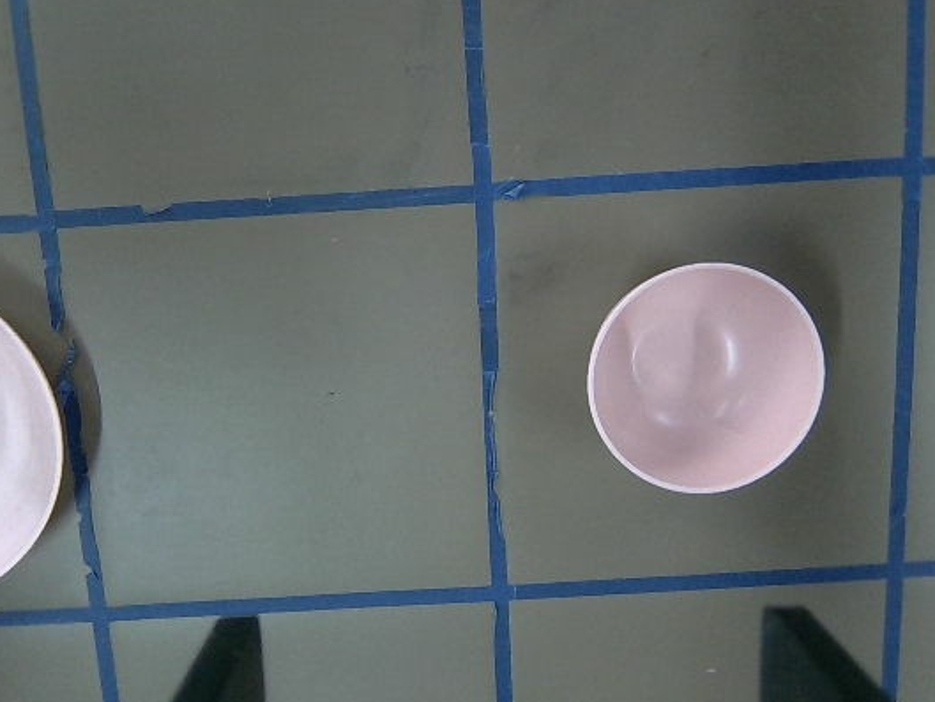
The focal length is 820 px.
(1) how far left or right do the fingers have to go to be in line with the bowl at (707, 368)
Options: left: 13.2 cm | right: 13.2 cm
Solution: right: 13.2 cm
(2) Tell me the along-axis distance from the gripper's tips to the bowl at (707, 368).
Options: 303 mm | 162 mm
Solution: 303 mm
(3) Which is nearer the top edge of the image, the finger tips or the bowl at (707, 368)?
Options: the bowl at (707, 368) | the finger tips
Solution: the bowl at (707, 368)
